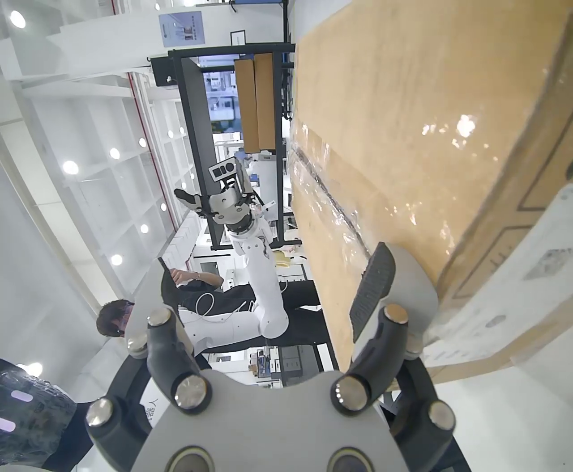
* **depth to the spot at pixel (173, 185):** 5.7 meters
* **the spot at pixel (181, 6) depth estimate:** 3.0 meters
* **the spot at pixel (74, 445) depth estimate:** 0.3 meters
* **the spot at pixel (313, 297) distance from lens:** 1.1 meters
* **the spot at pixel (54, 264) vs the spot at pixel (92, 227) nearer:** the spot at pixel (54, 264)
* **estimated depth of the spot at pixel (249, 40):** 3.3 meters
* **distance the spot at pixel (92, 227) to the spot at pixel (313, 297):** 4.5 meters
